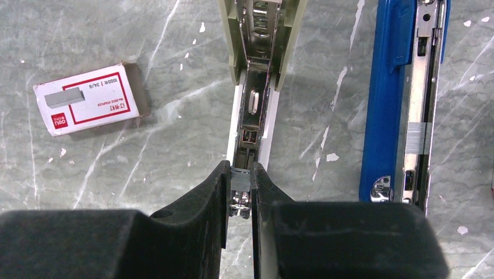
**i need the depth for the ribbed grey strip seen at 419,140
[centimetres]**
14.8 cm

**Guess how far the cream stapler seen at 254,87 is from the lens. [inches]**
5.4 in

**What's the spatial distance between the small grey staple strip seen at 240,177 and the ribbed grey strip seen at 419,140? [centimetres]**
10.9 cm

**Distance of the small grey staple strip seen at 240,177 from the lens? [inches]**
6.2 in

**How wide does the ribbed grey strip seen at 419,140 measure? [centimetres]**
1.5 cm

